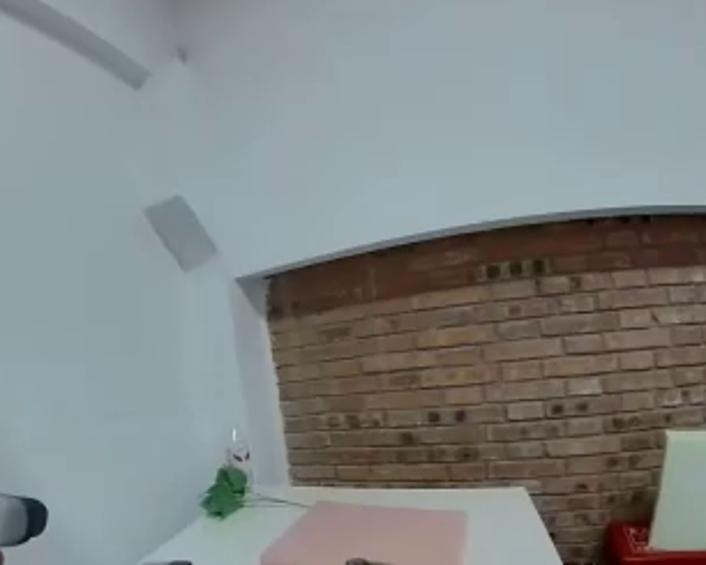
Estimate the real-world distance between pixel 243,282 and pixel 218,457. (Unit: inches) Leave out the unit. 23.2
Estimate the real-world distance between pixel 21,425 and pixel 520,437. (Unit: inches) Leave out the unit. 50.9
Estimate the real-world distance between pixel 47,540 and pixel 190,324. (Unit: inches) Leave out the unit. 29.4
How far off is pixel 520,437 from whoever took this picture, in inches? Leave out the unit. 38.9
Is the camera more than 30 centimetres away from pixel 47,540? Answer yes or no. yes
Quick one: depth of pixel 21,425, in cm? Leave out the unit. 42.7
